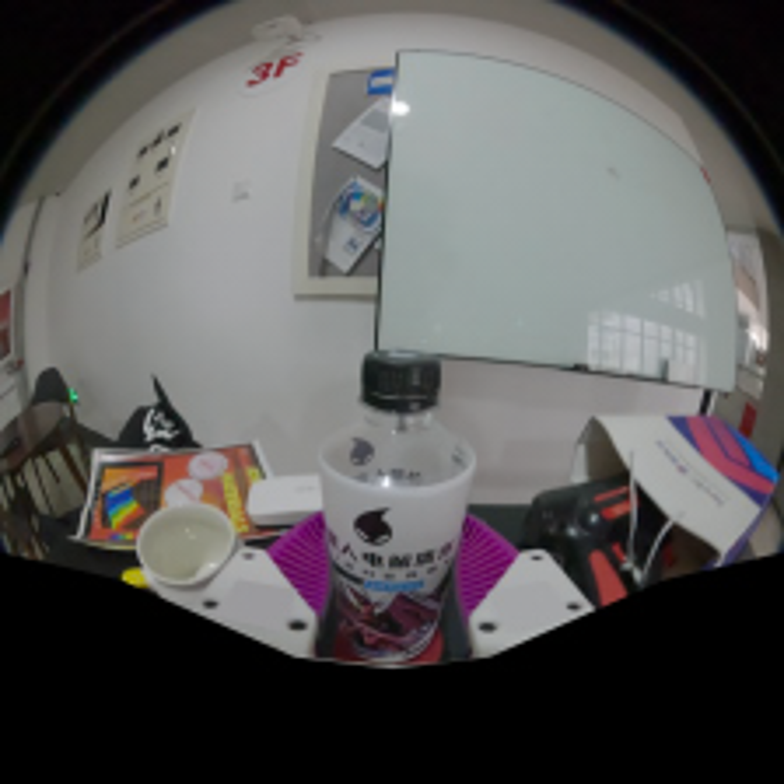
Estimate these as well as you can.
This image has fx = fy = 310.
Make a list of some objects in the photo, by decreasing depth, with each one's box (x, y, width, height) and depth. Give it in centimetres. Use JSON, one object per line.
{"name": "black bag", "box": [119, 378, 81, 74], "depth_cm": 48.3}
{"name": "white box", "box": [245, 476, 77, 49], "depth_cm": 28.3}
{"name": "black and red tool", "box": [518, 472, 150, 134], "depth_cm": 21.6}
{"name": "white cup", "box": [136, 504, 102, 84], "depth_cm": 17.6}

